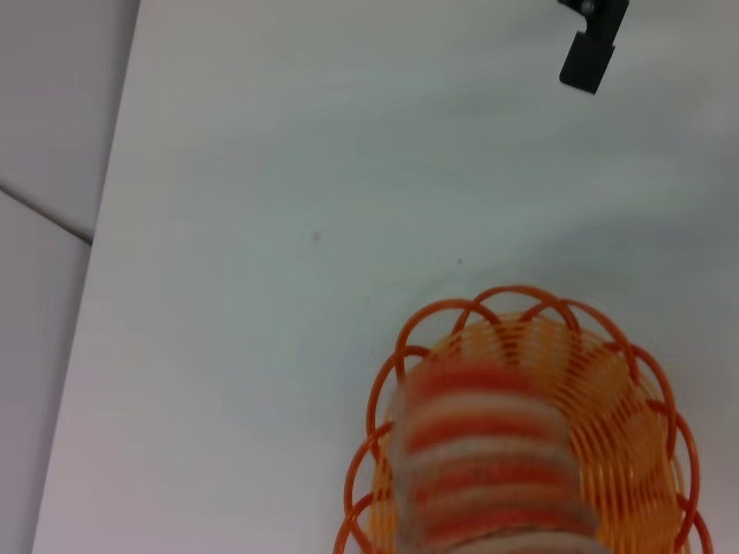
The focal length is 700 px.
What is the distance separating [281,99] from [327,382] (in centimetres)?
17.5

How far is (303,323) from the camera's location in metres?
0.357

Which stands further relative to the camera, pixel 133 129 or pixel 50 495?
pixel 133 129

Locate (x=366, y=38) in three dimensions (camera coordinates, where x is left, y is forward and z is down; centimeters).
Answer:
(-0.3, 40.6, -13.9)

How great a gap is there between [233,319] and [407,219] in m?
0.105

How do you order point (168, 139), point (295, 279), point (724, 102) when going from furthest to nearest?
point (168, 139) > point (295, 279) > point (724, 102)

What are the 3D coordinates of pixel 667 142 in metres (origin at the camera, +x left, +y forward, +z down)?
(-0.138, 0.321, -0.062)

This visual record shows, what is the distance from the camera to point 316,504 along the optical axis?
1.053ft

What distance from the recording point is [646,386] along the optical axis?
0.950 feet

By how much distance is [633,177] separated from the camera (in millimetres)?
321

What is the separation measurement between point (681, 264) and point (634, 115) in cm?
7.7

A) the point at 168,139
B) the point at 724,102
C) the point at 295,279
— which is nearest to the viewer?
the point at 724,102

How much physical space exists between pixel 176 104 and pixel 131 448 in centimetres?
21.2

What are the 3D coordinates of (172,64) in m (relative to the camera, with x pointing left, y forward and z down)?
(0.122, 0.457, -0.140)

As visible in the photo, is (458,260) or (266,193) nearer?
(458,260)

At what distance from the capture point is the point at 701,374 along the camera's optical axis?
283 mm

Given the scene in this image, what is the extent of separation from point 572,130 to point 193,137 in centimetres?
22.2

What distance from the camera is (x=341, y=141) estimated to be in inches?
15.24

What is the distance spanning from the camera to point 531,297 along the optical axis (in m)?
0.318

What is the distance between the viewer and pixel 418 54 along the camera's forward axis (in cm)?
38.8

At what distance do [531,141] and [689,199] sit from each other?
0.077m

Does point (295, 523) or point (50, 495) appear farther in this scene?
point (50, 495)

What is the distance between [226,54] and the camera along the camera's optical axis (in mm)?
442
